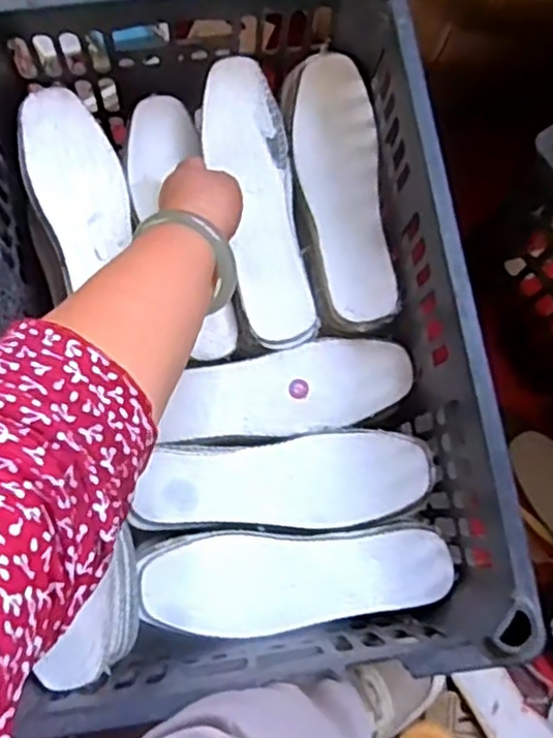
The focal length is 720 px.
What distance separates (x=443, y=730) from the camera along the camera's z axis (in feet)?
2.201

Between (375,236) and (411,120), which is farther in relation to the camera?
(375,236)

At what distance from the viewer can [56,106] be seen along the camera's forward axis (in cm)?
57.8

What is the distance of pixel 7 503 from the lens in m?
0.251

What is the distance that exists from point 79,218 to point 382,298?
0.252 metres

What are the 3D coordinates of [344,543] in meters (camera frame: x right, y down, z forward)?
(0.050, 0.129, 0.546)

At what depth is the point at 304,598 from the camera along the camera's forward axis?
1.750 ft

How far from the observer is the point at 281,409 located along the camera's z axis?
0.567m

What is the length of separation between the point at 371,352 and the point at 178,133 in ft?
0.821

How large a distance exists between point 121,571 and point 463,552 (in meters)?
0.241

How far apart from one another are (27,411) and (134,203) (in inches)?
13.44

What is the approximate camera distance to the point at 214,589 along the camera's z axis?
531 mm

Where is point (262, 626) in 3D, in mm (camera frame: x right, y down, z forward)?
(-11, 184, 527)

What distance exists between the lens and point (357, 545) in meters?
0.544

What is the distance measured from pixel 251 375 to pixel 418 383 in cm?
12.9

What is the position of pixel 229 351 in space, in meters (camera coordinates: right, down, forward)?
(-0.038, -0.014, 0.591)

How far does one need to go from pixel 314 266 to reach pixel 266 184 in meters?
0.078

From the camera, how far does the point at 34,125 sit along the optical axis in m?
0.572

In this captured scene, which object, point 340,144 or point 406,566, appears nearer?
point 406,566

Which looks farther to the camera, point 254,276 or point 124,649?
point 254,276

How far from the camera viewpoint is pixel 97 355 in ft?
1.107
